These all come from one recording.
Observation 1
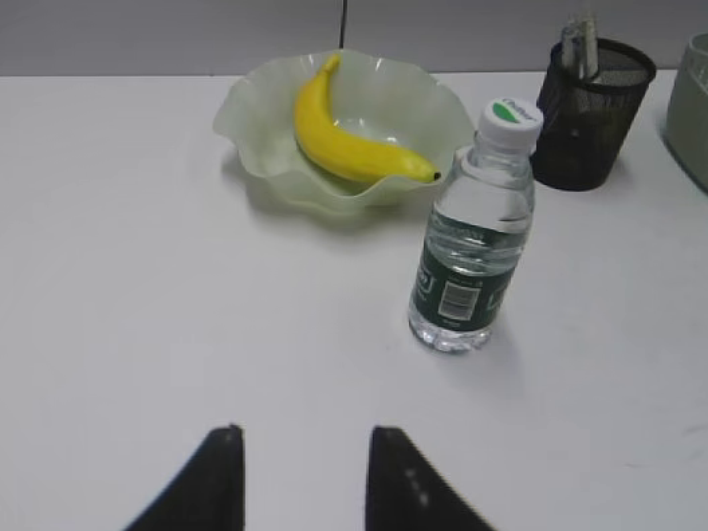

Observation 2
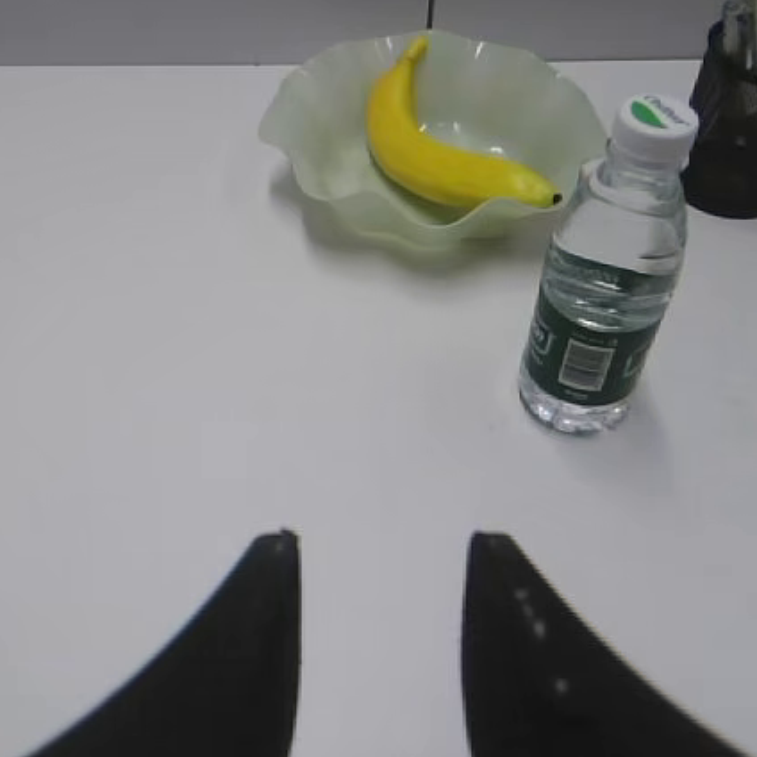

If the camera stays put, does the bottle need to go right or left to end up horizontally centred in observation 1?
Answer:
left
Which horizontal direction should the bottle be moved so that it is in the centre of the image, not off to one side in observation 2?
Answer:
left
